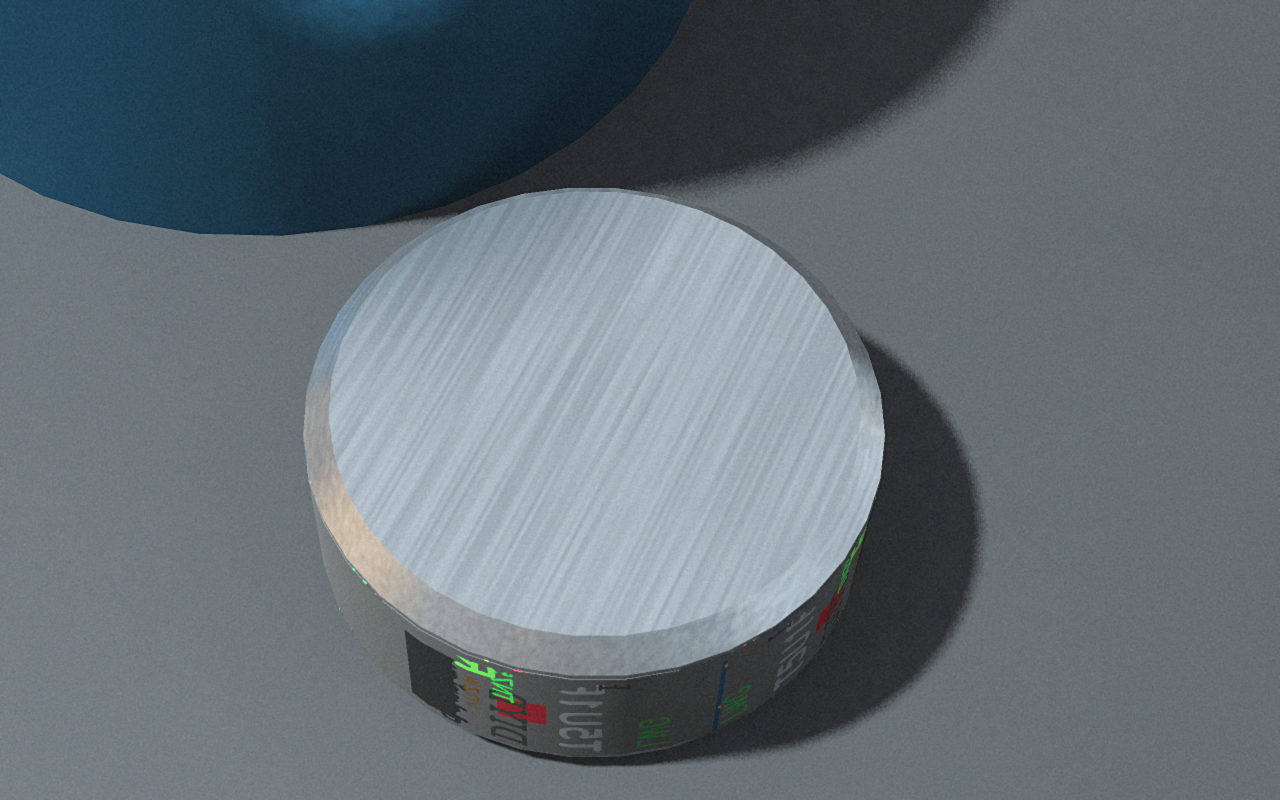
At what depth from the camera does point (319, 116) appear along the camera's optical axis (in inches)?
13.20

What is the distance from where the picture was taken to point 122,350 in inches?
13.61

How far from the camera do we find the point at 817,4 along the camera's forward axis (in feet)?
1.30

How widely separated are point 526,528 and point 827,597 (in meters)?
0.04

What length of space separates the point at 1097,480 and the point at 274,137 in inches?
5.70

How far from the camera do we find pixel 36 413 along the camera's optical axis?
0.34m

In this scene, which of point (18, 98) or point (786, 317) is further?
point (18, 98)

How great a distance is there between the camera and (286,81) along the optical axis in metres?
0.33

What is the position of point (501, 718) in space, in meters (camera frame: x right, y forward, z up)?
(-0.020, 0.298, -0.046)

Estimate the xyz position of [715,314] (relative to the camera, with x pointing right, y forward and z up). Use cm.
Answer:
(1.1, 31.1, 1.3)

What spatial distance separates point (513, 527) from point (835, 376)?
0.175 ft

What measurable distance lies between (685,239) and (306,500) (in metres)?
0.07

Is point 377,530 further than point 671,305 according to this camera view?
No

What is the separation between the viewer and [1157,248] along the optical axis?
36.6 centimetres

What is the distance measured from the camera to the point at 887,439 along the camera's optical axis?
342mm

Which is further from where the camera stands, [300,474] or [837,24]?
[837,24]

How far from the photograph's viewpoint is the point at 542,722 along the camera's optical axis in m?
0.30
